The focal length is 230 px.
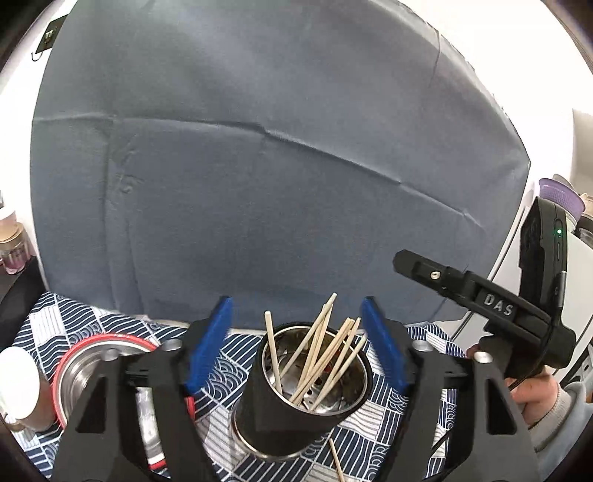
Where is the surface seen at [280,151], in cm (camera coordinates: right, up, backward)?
(-1.8, 10.4, -25.0)

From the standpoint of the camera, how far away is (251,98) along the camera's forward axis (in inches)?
8.41

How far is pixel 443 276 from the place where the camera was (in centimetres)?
12.4

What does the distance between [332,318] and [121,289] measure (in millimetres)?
377

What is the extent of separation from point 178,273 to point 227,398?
0.191 m

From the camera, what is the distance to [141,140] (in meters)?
0.200

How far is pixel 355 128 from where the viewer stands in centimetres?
25.8

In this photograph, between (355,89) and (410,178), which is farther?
(410,178)

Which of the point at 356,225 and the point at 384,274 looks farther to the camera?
the point at 384,274

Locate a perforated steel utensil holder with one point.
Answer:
(308, 404)

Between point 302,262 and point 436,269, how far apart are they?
8.61 inches

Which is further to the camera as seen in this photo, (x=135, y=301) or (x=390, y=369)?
(x=135, y=301)

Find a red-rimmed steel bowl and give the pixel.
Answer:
[76, 374]

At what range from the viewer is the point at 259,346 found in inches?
6.93

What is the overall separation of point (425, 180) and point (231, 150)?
29.7 cm

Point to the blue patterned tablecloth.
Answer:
[378, 433]

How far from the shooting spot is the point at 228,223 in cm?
27.5

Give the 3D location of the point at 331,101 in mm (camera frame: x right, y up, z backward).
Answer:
(44, 169, -236)

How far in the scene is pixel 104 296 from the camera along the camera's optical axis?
27.2cm

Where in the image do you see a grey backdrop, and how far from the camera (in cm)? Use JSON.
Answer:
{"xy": [259, 167], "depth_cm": 25.3}

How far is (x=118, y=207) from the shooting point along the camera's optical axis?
22.6cm
